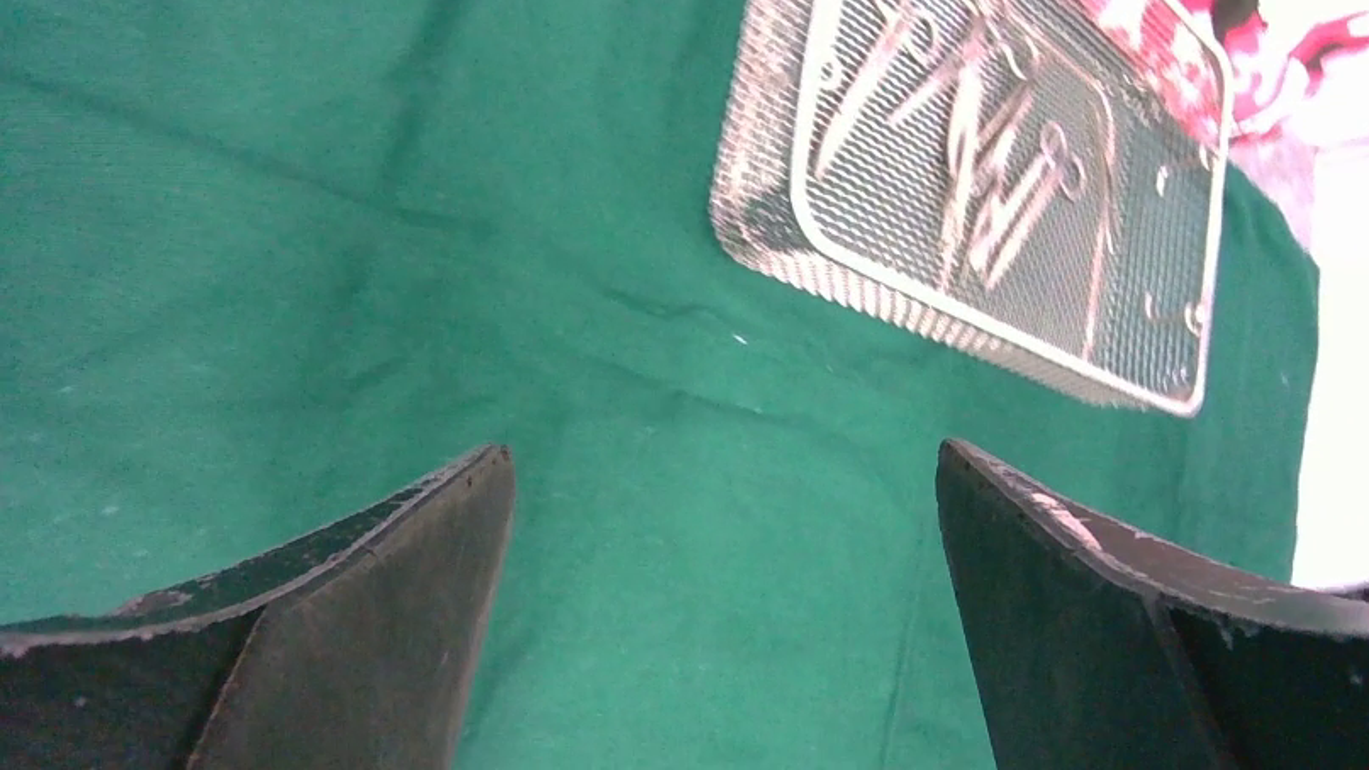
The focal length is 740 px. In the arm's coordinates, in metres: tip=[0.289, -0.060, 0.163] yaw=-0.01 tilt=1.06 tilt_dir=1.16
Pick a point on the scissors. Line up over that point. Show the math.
Scissors: at (911, 27)
Going straight down, the gripper lands at: (497, 434)
Offset right in the picture ≈ 0.221 m
Offset up in the picture ≈ 0.215 m
Picture right, in the arm's axes = (cos(yaw), sin(yaw)) = (cos(-0.01), sin(-0.01)) = (1.000, -0.010)
Picture up, in the arm's axes = (-sin(yaw), cos(yaw)) = (0.010, 1.000)
Move = offset right × picture right + offset up × picture up = 0.221 × (1.000, -0.010) + 0.215 × (0.010, 1.000) = (0.223, 0.213) m
Target = tip + move = (0.289, -0.060) + (0.223, 0.213) = (0.512, 0.153) m
Length of the move = √(0.223² + 0.213²) = 0.308 m
Lined up to begin with (within 0.02 m)? 0.308 ≥ 0.02, so no
